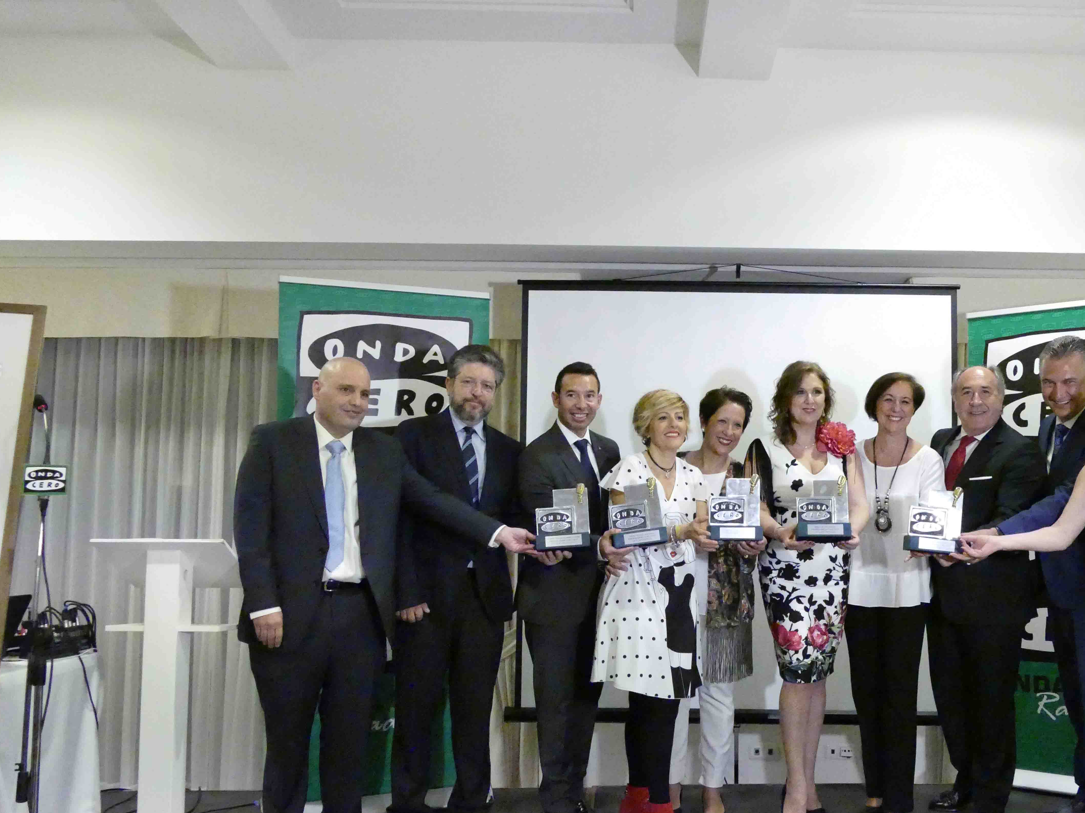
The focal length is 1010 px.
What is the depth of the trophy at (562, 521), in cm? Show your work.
Endpoints: (564, 488), (564, 549)
Actual span ≈ 20.9 cm
Span in the image = 549 - 488 = 61 px
Distance = focal length · actual span / span in the image = 1010 · 20.9 / 61 = 346.0 cm
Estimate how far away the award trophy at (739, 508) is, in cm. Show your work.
Endpoints: (735, 477), (735, 541)
Actual span ≈ 22.4 cm
Span in the image = 541 - 477 = 64 px
Distance = focal length · actual span / span in the image = 1010 · 22.4 / 64 = 353.5 cm
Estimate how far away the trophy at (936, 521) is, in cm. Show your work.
Endpoints: (933, 490), (933, 554)
Actual span ≈ 22.7 cm
Span in the image = 554 - 490 = 64 px
Distance = focal length · actual span / span in the image = 1010 · 22.7 / 64 = 358.2 cm
